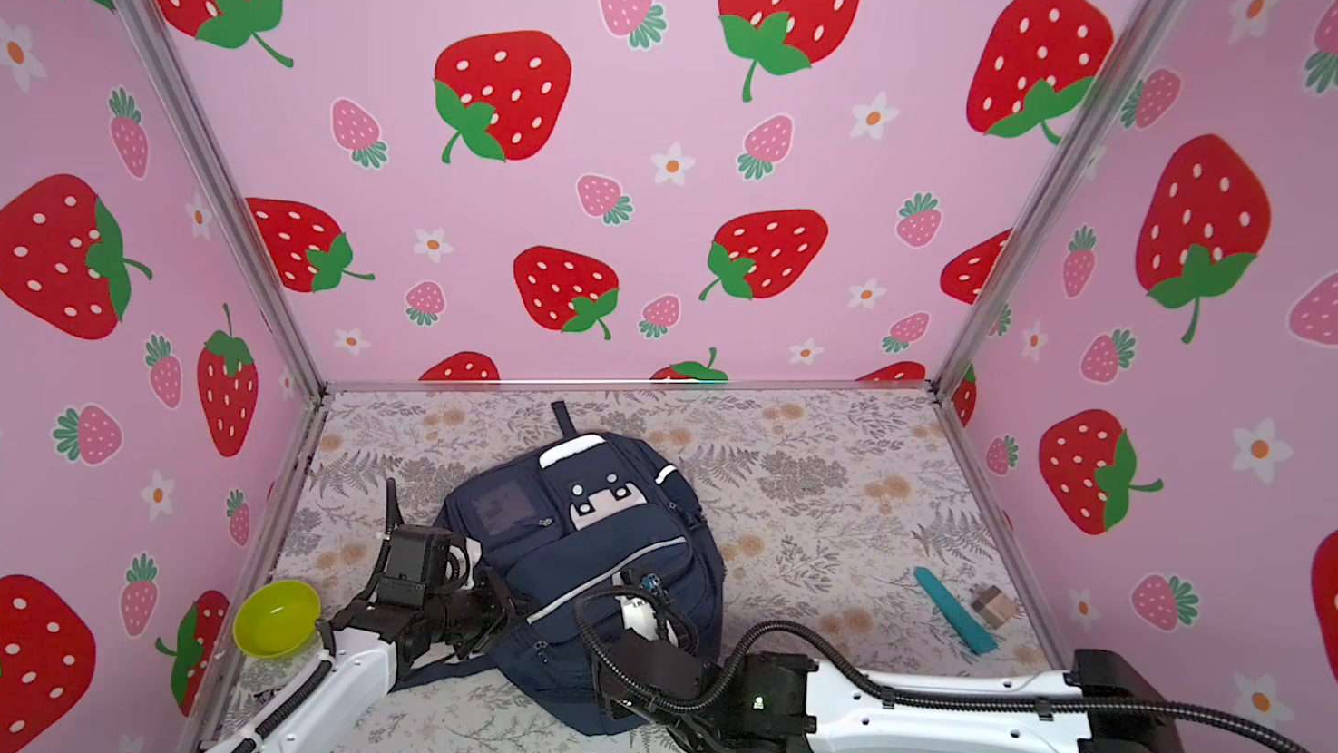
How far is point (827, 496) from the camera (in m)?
1.089
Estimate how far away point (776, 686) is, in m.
0.524
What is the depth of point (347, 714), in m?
0.542
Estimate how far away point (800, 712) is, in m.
0.503
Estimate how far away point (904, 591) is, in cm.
97.5
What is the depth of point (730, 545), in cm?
102.8
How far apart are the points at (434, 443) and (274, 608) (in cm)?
36.7
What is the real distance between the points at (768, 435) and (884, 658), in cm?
41.9
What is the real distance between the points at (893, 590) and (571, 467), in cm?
51.7
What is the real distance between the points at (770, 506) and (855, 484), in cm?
15.6
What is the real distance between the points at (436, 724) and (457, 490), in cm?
34.1
